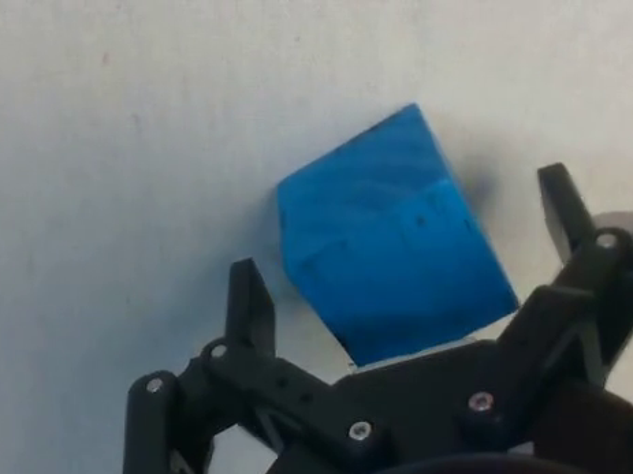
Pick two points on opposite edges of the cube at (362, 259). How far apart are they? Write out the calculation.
Real size ≈ 5.0 cm
Opposite edges: (299, 293), (467, 205)
Apparent size = sqrt((467 - 299)^2 + (293 - 205)^2) = 190 px
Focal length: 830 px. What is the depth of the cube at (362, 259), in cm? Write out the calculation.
Depth = focal length * real size / apparent size = 830 * 5.0 / 190 = 21.8 cm
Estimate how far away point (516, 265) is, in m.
0.285
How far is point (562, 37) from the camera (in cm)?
23.7
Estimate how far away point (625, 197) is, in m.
0.270
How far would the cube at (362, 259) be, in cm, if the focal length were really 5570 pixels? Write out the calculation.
Depth = focal length * real size / apparent size = 5570 * 5.0 / 190 = 146.6 cm
